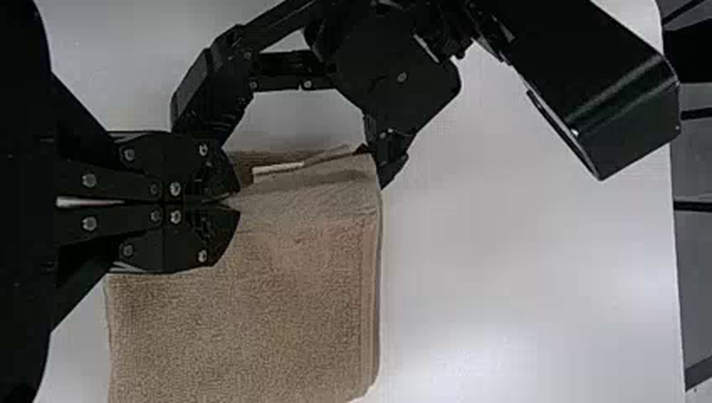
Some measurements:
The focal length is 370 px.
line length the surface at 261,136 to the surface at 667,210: 52.3 cm
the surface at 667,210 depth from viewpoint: 47.7 cm
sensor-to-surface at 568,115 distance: 11.7 cm
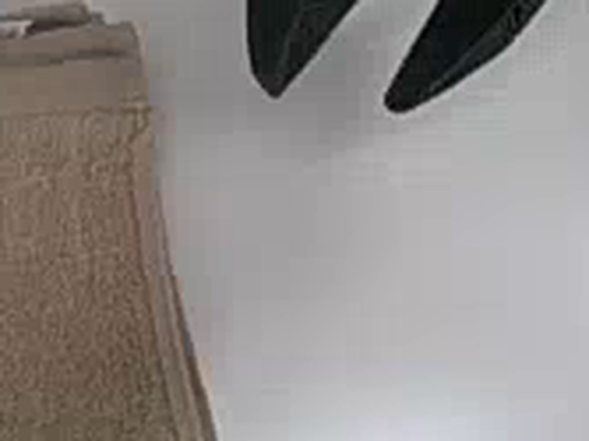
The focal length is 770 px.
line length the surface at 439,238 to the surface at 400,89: 9.5 cm
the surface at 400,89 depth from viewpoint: 33.0 cm
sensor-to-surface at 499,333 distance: 42.3 cm
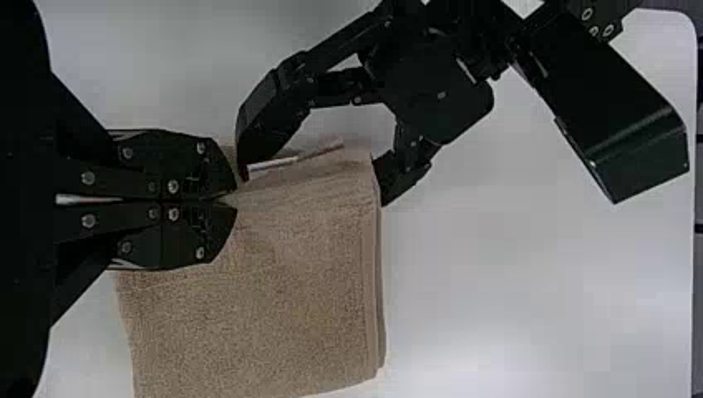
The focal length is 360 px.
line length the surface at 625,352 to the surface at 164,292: 53.4 cm
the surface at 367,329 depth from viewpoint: 29.6 cm
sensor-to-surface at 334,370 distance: 29.4 cm
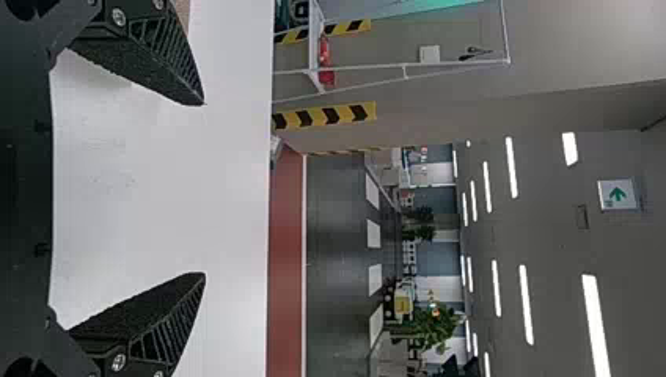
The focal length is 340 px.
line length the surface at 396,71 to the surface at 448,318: 824.1 cm
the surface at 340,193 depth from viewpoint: 469.4 cm
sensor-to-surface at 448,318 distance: 889.9 cm
